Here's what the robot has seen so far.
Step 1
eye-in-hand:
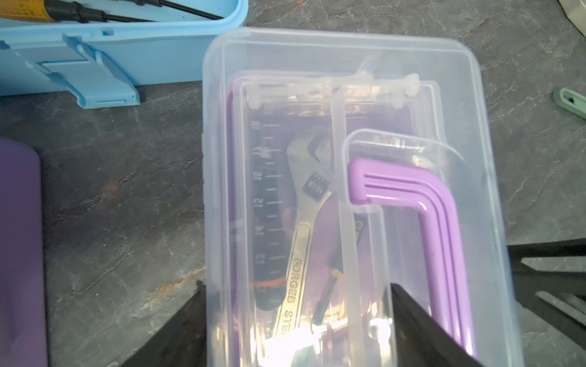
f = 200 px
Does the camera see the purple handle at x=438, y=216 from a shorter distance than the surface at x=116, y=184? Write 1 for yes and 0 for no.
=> 1
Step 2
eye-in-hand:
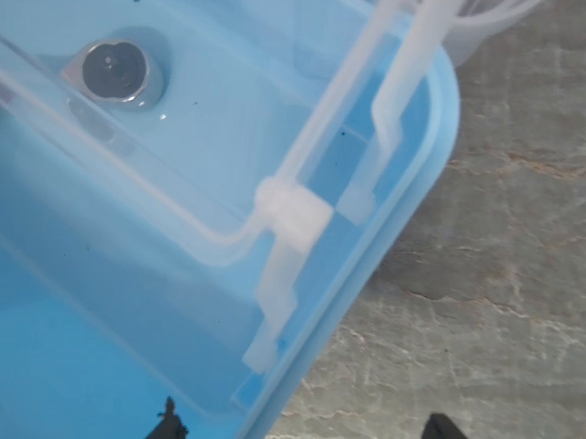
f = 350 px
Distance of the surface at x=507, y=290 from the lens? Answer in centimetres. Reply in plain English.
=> The distance between the camera and the surface at x=507, y=290 comes out to 13.5 centimeters.
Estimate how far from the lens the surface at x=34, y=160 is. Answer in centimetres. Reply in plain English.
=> Seen from the camera, the surface at x=34, y=160 lies at a depth of 16.9 centimeters.
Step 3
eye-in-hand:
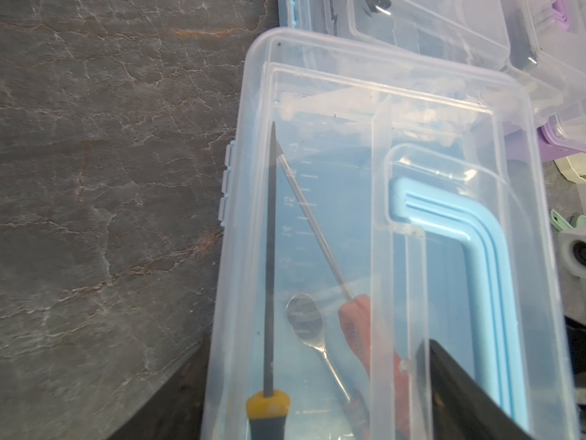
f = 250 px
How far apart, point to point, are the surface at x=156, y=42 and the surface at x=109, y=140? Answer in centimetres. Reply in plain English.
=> Between the surface at x=156, y=42 and the surface at x=109, y=140, the distance is 8.7 centimeters.
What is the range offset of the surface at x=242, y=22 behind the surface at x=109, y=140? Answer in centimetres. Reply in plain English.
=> Behind the surface at x=109, y=140, at a greater camera distance, sits the surface at x=242, y=22, by 5.1 centimeters.
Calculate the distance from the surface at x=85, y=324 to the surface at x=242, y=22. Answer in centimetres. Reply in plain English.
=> The surface at x=85, y=324 and the surface at x=242, y=22 are 26.0 centimeters apart.
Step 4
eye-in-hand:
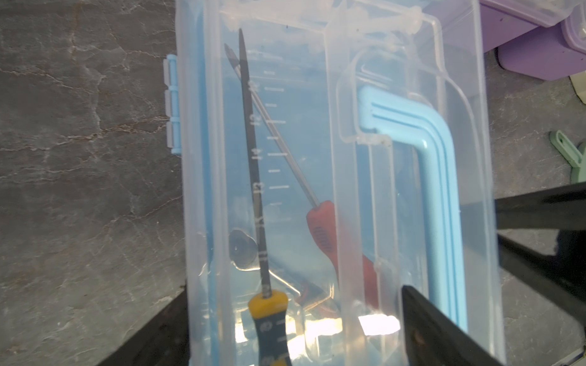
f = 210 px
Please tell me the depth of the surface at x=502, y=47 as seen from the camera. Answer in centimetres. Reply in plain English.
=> The surface at x=502, y=47 appears at a camera distance of 29.6 centimeters.
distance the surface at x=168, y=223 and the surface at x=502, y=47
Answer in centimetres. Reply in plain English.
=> In the real scene, the surface at x=168, y=223 and the surface at x=502, y=47 are separated by 46.2 centimeters, point to point.
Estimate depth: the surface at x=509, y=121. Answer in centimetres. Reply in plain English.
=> From the lens, the surface at x=509, y=121 is about 31.0 centimeters away.
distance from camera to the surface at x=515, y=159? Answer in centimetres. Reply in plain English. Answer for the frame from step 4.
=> The distance between the camera and the surface at x=515, y=159 comes out to 31.2 centimeters.
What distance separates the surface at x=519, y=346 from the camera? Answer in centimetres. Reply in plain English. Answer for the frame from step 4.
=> The surface at x=519, y=346 has a depth from the camera of 30.3 centimeters.
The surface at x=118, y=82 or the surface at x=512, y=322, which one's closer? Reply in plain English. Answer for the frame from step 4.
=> The surface at x=512, y=322 and the surface at x=118, y=82 differ in depth, and the closer of them is the surface at x=118, y=82.
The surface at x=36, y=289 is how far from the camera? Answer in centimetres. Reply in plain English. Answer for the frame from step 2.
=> The estimated depth of the surface at x=36, y=289 from the camera is 15.7 centimeters.
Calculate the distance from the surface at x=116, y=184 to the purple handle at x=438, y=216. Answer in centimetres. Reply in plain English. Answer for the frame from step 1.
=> Going straight from the surface at x=116, y=184 to the purple handle at x=438, y=216 covers 25.0 centimeters.
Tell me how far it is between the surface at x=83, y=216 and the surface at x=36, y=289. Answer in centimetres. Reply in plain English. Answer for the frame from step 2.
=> The distance of the surface at x=83, y=216 from the surface at x=36, y=289 is about 3.7 centimeters.
